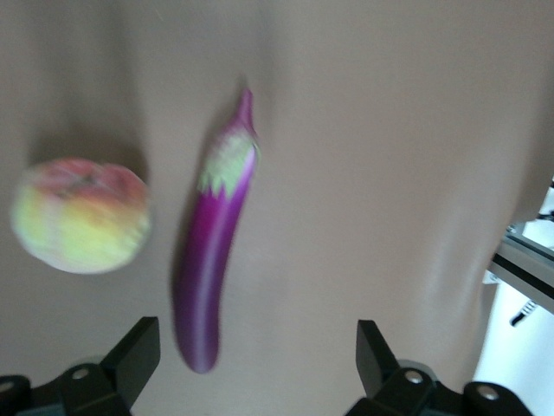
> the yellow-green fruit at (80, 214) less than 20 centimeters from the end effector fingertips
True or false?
true
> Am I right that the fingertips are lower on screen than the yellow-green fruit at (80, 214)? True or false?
true
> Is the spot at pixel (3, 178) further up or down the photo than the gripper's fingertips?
up
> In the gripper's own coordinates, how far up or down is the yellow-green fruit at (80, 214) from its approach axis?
up 5.9 centimeters
